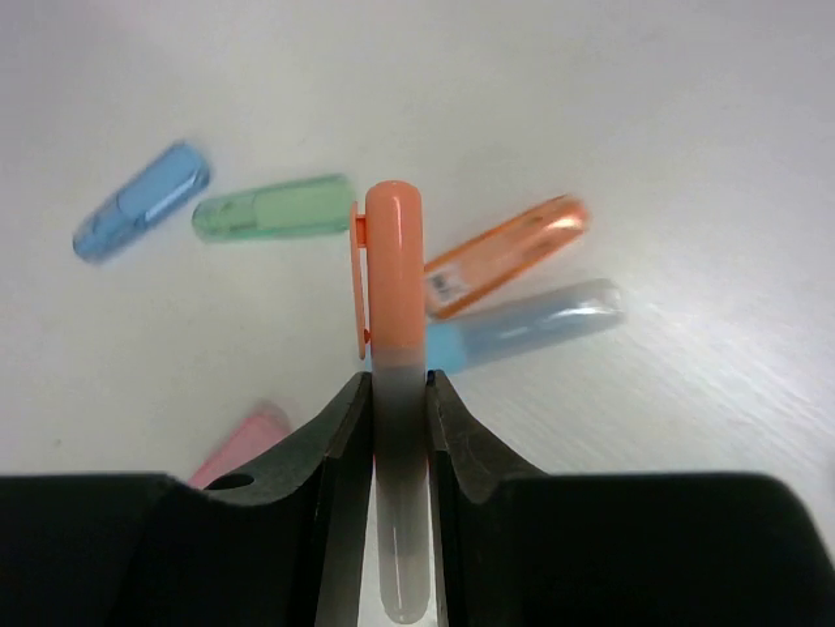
**Question:** Please, the length of the blue marker at (178, 175), in metres? A rough figure will do. Leave out the unit.
**Answer:** 0.08

**Question:** How far off is the orange cap from whoever took this picture, in metres? A rough figure will do. Leave out the unit.
**Answer:** 0.12

**Question:** narrower than 0.04 m, the blue marker at (178, 175)? (Y/N)
**Answer:** Y

